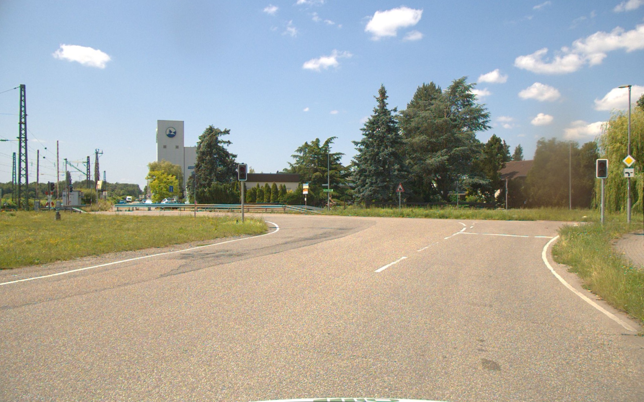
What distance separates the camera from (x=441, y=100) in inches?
2889

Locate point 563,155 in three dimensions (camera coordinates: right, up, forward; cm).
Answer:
(3014, 515, 6913)

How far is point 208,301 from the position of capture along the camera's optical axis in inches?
300

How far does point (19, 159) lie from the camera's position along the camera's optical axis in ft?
158

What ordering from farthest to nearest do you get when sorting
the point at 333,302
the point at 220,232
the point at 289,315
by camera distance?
the point at 220,232, the point at 333,302, the point at 289,315

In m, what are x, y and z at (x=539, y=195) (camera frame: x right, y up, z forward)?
(27.33, 0.26, 69.67)

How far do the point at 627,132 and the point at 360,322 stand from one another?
47.8 metres

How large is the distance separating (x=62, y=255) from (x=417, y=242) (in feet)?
33.8

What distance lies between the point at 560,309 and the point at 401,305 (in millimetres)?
2283

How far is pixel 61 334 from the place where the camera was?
5.71m

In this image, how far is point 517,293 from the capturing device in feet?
29.2

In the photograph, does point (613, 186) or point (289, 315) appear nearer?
point (289, 315)

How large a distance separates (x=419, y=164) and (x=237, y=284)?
62.8m

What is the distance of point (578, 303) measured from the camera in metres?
8.15

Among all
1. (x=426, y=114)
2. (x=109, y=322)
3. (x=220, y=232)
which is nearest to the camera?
(x=109, y=322)

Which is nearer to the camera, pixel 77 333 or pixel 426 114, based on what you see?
pixel 77 333

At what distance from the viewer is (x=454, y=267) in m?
11.8

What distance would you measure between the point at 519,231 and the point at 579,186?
165 ft

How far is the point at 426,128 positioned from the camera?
7131cm

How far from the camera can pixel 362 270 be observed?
36.4 feet

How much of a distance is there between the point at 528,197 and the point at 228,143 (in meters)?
40.1

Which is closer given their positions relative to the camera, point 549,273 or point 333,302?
point 333,302

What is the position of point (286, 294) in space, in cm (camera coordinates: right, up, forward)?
(-63, -141, 830)
